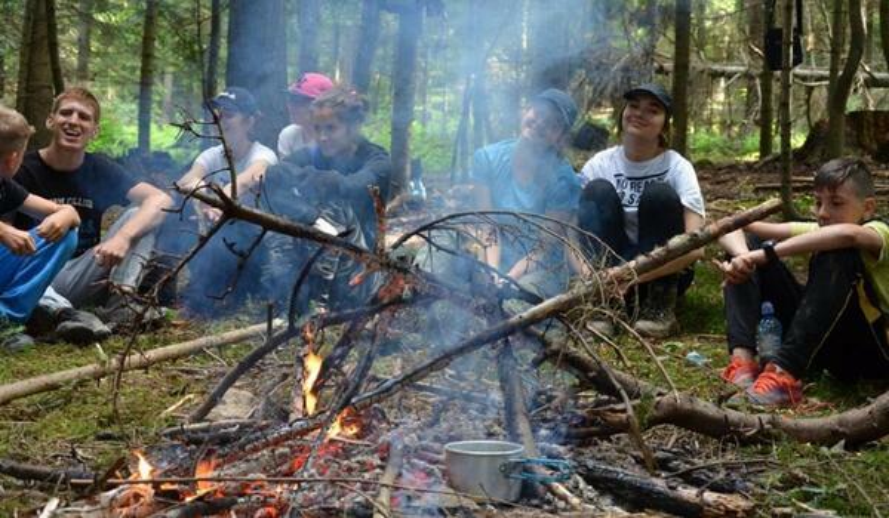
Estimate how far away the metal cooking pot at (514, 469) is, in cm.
278.5
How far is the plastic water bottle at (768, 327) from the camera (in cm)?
459.8
